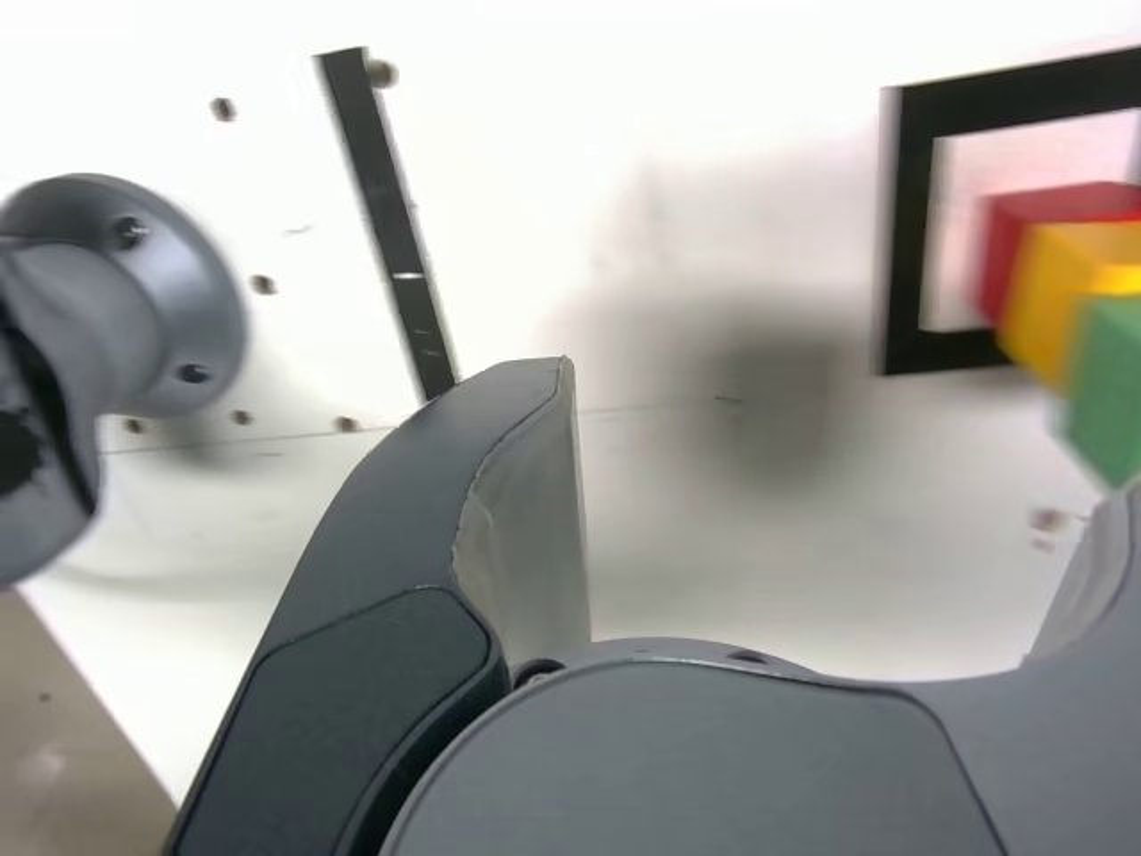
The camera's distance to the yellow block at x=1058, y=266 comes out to 197 mm.
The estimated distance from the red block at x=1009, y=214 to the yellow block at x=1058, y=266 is 36 mm.
